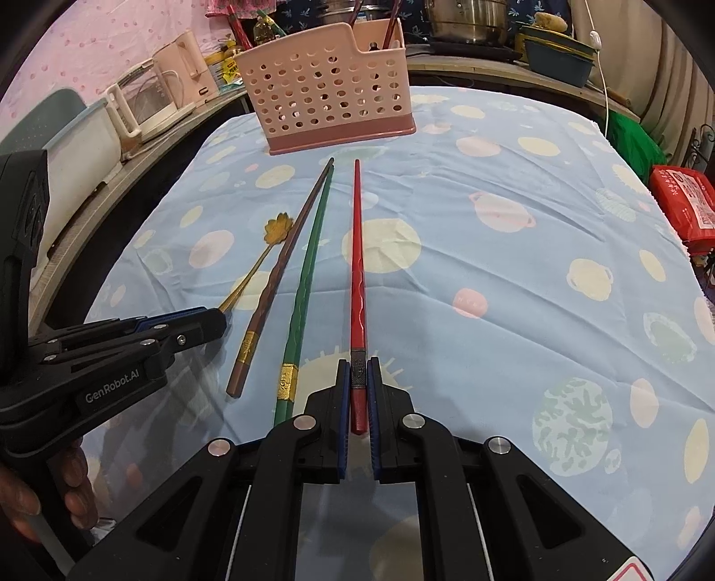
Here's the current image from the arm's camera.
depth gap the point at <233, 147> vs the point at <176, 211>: 0.084 metres
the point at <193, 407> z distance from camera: 0.137 metres
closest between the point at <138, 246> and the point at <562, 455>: the point at <562, 455>
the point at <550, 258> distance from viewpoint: 0.148 metres
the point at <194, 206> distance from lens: 0.273 metres
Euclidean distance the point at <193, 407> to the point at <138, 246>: 0.257 metres
